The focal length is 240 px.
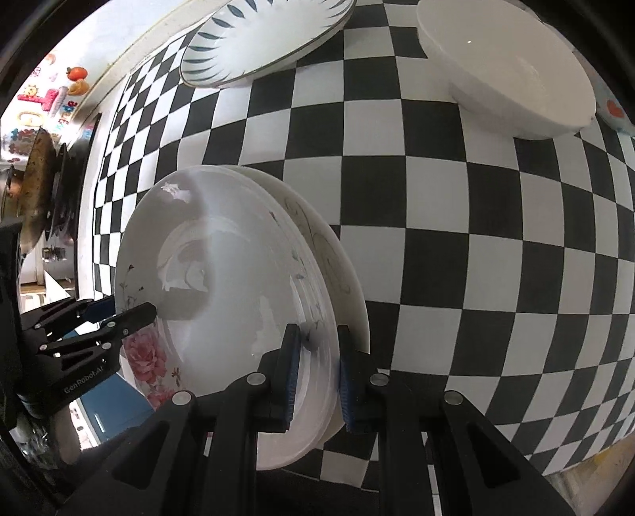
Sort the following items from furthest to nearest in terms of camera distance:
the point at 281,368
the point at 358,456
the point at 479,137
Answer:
the point at 358,456 > the point at 479,137 > the point at 281,368

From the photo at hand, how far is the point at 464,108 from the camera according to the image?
124 millimetres

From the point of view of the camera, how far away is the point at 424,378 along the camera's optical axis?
148 millimetres

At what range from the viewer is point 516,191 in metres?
0.119

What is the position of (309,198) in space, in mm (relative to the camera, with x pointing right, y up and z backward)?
(-6, 50, -164)

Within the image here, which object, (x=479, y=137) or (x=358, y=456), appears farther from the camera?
(x=358, y=456)

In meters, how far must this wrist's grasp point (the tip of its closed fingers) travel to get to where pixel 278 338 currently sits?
0.033

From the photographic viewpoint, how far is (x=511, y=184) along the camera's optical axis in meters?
0.120

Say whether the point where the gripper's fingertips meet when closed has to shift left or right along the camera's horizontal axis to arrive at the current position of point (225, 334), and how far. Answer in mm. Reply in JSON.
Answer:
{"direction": "left", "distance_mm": 70}

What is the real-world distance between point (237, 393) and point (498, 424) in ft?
0.661

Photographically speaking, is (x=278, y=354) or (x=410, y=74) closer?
(x=278, y=354)

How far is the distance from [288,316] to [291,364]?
5.9cm

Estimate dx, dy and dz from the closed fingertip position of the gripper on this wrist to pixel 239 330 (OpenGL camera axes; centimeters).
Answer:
(-5.7, -0.5, -3.4)

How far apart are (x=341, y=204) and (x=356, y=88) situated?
0.095 metres

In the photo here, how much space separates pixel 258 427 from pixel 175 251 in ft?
0.501

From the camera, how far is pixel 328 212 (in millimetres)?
161

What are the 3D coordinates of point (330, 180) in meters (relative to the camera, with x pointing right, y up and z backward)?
(0.007, 0.062, -0.159)

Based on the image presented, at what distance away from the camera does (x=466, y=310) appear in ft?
0.450

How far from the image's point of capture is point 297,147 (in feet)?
0.538

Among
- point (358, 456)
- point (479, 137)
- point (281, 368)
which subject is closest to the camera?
point (281, 368)

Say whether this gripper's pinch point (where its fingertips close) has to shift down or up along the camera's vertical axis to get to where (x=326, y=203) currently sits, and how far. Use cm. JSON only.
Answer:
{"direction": "up", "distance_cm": 8.2}

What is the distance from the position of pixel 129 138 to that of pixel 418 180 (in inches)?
15.23

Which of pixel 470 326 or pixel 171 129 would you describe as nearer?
pixel 470 326

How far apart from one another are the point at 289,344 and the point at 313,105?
16.9 cm

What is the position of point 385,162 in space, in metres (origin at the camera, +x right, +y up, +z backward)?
(0.044, 0.071, -0.146)

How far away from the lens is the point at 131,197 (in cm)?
23.6

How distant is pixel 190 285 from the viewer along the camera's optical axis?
172 mm
